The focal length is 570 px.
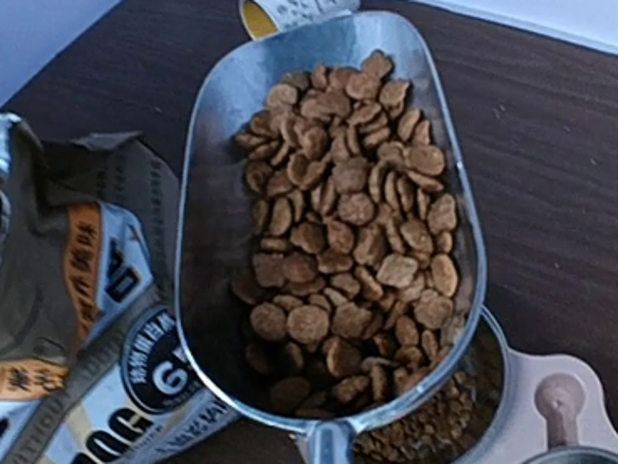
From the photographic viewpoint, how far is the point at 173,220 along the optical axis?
32.5 centimetres

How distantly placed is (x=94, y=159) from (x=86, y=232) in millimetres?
57

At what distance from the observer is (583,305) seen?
409 millimetres

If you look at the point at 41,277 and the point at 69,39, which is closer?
the point at 41,277

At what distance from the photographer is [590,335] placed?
0.39 m

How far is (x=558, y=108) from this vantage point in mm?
531

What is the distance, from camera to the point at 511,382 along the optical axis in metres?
0.33

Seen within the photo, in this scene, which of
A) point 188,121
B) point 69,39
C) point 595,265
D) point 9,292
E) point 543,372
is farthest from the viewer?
point 69,39

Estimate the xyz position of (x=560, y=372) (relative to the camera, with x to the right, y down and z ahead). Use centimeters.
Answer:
(16.1, 9.3, 33.7)

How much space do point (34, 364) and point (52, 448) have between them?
7.3 cm

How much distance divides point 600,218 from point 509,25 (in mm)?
290

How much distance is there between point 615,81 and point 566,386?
14.58 inches

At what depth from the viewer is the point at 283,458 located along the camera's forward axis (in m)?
0.39

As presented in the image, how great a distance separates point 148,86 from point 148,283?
475 millimetres

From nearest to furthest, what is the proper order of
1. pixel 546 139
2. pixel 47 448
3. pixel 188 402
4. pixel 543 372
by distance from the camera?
pixel 47 448
pixel 188 402
pixel 543 372
pixel 546 139

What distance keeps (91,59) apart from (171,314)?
2.000ft

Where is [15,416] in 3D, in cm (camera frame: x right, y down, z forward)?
(-13.3, 8.5, 22.6)

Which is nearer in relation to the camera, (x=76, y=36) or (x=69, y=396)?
(x=69, y=396)

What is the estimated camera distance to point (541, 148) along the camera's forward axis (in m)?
0.51

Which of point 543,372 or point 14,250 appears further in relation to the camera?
point 543,372

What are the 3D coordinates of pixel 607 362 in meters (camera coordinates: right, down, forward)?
(0.222, 0.100, 0.379)

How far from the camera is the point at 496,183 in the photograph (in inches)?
19.39

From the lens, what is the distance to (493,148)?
0.52 metres
